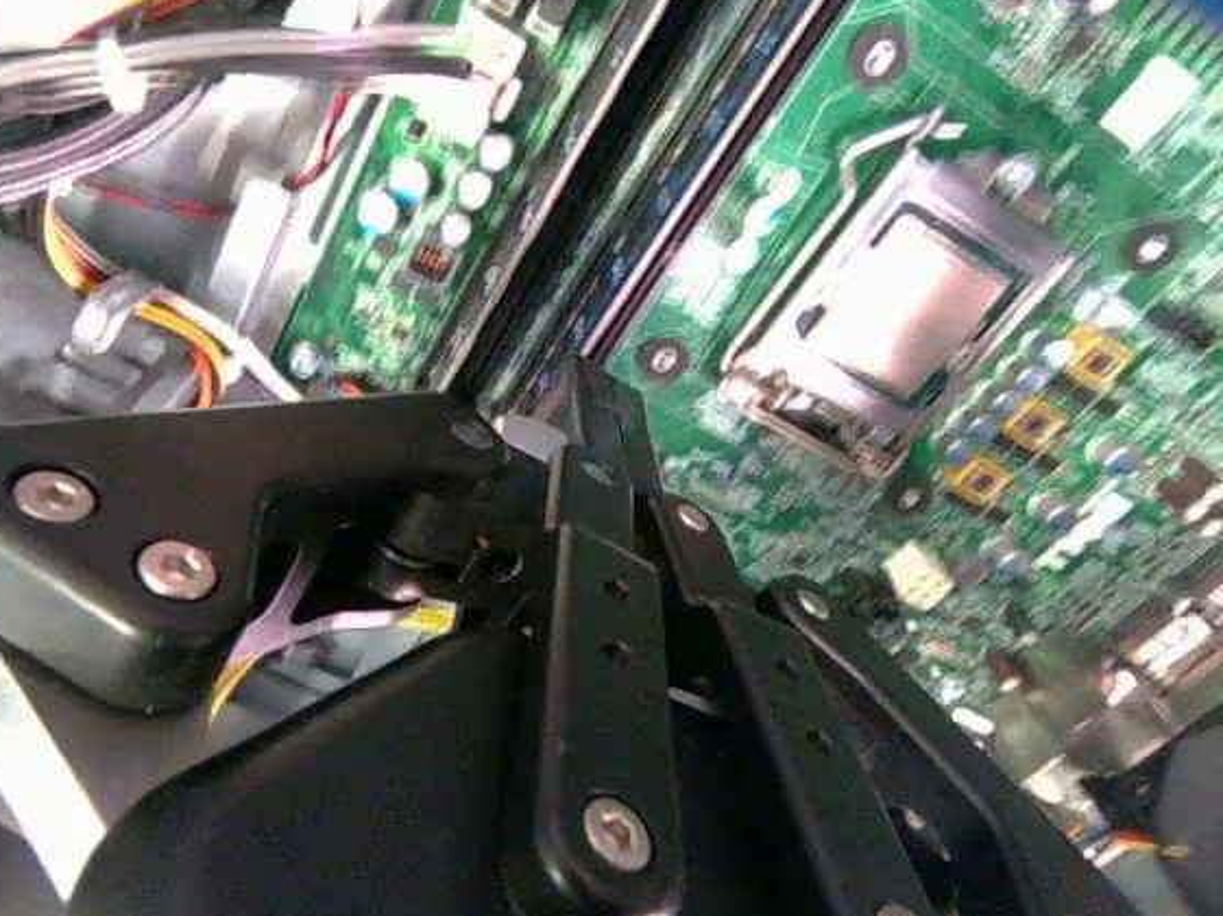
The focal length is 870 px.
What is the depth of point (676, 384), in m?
0.208
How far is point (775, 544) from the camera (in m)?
0.231
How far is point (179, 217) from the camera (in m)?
0.205
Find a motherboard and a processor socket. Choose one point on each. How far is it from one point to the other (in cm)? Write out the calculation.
Motherboard: pixel (925, 358), depth ≈ 19.5 cm
Processor socket: pixel (862, 352), depth ≈ 19.5 cm
Gap across the image ≈ 1.4 cm
Depth gap = 19.5 − 19.5 = 0.0 cm
Total distance = √(gap across the image² + depth gap²) = √(1.4² + 0.0²) = 1.4 cm
